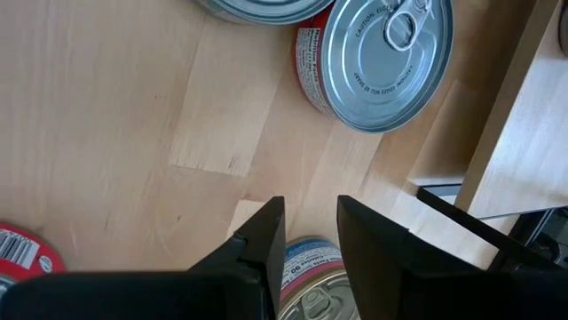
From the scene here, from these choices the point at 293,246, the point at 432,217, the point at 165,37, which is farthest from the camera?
the point at 432,217

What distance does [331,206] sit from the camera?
0.705 ft

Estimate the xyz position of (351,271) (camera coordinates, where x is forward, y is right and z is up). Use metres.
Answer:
(0.090, 0.022, -0.035)

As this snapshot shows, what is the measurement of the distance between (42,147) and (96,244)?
0.191ft

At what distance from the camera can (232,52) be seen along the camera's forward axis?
0.147m

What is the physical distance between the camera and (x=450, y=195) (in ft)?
0.874

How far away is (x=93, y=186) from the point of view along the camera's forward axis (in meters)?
0.144

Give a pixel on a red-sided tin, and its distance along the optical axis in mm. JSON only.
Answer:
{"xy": [377, 58], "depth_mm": 150}

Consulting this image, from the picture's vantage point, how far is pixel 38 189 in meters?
0.134

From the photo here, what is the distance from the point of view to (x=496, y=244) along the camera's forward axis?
19.7cm

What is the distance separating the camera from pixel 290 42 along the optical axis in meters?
0.158

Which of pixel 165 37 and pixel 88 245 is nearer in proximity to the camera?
pixel 165 37

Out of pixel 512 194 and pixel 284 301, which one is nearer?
pixel 284 301

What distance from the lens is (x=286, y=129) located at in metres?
0.176

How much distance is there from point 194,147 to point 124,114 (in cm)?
3.7

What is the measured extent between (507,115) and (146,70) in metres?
0.226

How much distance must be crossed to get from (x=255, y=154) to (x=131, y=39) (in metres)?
0.085

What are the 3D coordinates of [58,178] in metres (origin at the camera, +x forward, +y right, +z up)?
(0.136, -0.107, -0.008)
